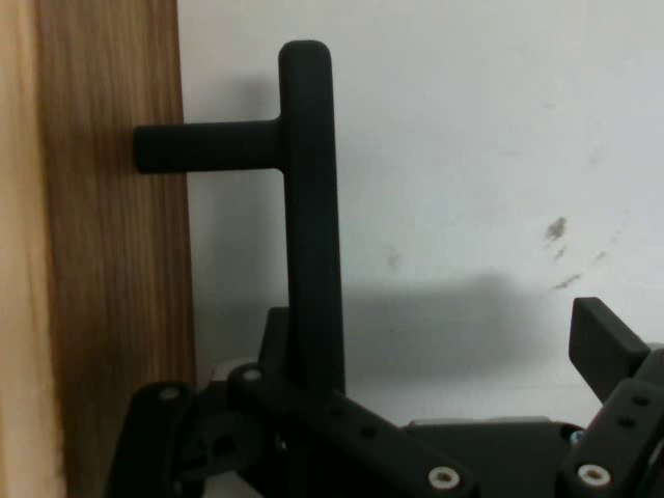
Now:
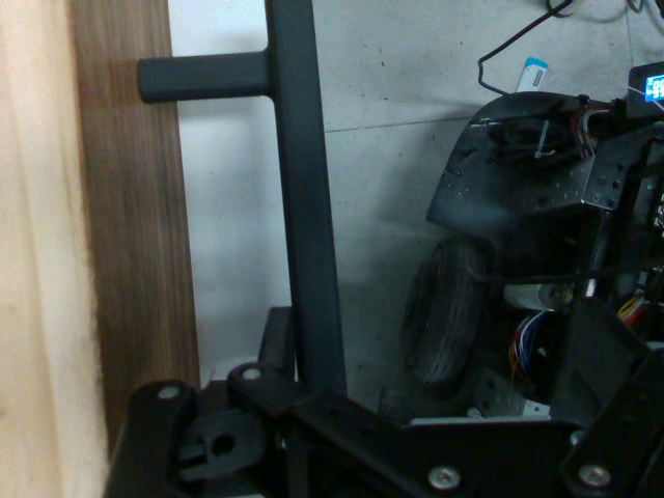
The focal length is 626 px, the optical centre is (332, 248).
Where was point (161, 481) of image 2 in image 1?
on the gripper
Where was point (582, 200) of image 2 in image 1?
out of view
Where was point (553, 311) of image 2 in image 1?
out of view
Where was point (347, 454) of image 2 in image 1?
on the gripper
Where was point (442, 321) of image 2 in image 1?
out of view
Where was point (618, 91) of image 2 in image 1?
out of view
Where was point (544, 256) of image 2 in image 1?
out of view
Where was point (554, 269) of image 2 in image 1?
out of view
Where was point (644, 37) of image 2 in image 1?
out of view
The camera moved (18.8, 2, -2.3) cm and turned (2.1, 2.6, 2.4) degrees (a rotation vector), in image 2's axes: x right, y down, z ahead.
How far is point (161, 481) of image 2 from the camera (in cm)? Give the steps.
Same point in image 1: it moves with the camera, so can't triangulate
Depth by eye ~ 10.1 cm
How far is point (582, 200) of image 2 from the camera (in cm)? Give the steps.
Same point in image 1: out of view, so can't triangulate
Depth by eye ~ 50.6 cm
